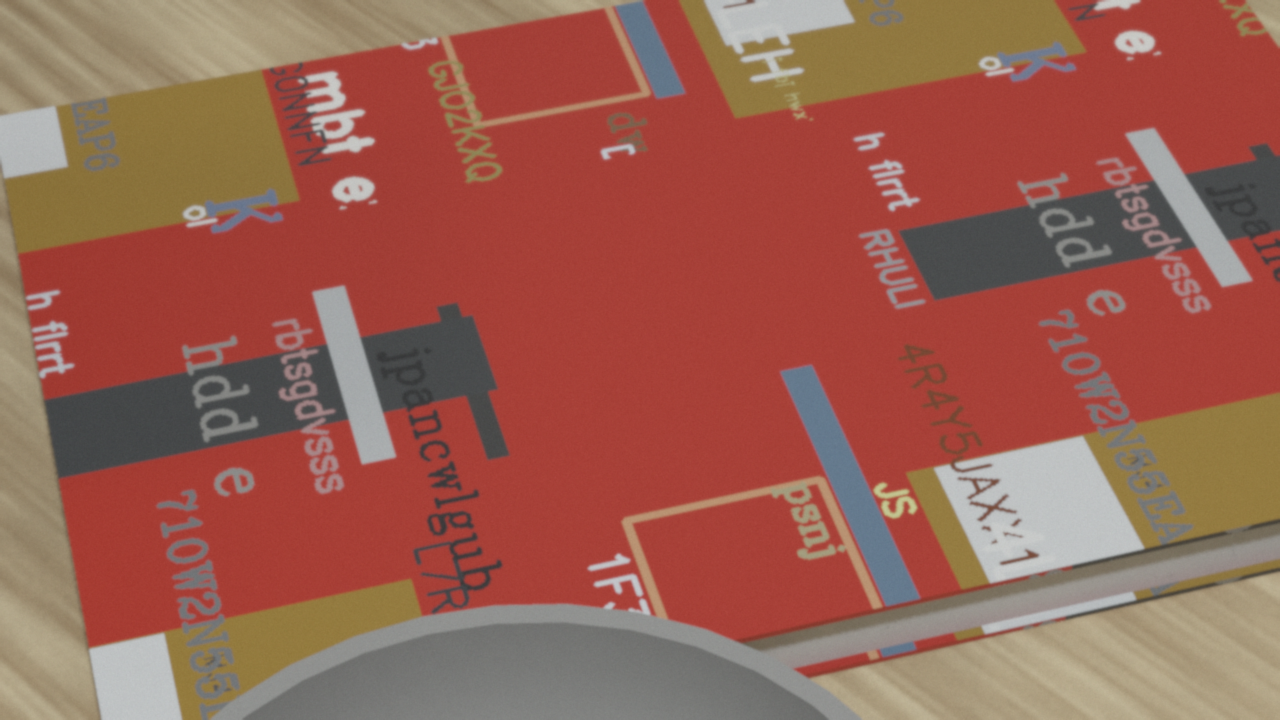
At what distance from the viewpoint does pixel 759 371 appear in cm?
41.6

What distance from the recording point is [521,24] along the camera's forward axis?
0.477 m

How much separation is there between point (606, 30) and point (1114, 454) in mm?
123

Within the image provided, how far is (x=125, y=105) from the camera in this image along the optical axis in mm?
463

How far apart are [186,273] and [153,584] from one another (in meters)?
0.063

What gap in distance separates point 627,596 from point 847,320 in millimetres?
63

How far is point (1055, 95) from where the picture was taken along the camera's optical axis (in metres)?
0.461

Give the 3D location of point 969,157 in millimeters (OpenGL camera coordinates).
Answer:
(52, 32, -450)

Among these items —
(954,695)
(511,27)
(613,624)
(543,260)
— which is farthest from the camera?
(511,27)

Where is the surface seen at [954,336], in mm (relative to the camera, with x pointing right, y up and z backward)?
(46, 3, -421)

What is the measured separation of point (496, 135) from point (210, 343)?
62 millimetres

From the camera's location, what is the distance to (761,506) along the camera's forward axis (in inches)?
15.61

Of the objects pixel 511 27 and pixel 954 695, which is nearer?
pixel 954 695

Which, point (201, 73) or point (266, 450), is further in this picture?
point (201, 73)

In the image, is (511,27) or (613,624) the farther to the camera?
(511,27)

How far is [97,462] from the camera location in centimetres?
40.5

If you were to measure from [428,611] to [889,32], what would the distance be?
14.3cm

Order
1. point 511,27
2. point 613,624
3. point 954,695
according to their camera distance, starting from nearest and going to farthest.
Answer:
1. point 613,624
2. point 954,695
3. point 511,27

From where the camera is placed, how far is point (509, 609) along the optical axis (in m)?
0.356

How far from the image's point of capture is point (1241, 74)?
464 millimetres

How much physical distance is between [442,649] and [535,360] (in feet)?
0.241

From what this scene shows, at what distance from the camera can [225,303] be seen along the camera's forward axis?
42.8 centimetres

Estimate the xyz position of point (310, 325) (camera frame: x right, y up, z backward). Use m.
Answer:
(-0.049, 0.005, -0.425)
